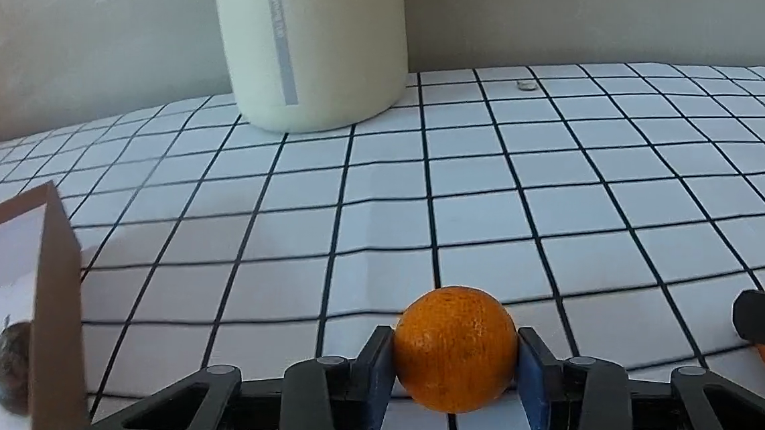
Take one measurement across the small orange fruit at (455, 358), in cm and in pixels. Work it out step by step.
Physical span ~ 3.5 cm
Endpoints: (455, 287), (455, 412)
Span in the image = 412 - 287 = 125 px
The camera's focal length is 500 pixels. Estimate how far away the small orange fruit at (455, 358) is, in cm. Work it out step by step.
Distance from the camera = focal length * physical span / span in the image = 500 * 3.5 / 125 = 14.0 cm
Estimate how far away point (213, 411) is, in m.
0.076
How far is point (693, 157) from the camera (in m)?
0.281
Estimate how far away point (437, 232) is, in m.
0.231
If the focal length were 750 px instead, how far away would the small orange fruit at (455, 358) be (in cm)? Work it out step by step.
Distance from the camera = focal length * physical span / span in the image = 750 * 3.5 / 125 = 21.0 cm
